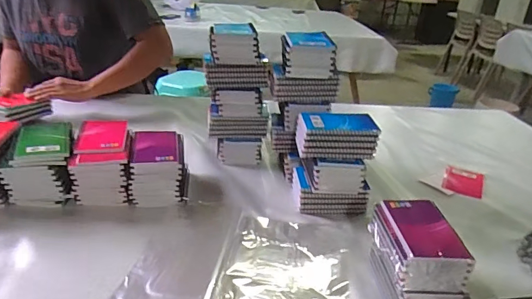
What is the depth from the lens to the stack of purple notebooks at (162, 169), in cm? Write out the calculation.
Edge pixels: (158, 131), (158, 207)
Physical span across the line of sight ~ 14.5 cm
Apparent span = 207 - 131 = 76 px
Focal length ~ 410 px
Distance = focal length * physical span / apparent span = 410 * 14.5 / 76 = 78.2 cm
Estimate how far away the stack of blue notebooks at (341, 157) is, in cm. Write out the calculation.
Edge pixels: (336, 112), (336, 215)
Physical span across the line of sight ~ 19.1 cm
Apparent span = 215 - 112 = 103 px
Distance = focal length * physical span / apparent span = 410 * 19.1 / 103 = 76.0 cm
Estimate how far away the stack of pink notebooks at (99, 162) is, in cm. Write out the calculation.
Edge pixels: (99, 119), (99, 205)
Physical span across the line of sight ~ 16.2 cm
Apparent span = 205 - 119 = 86 px
Distance = focal length * physical span / apparent span = 410 * 16.2 / 86 = 77.2 cm
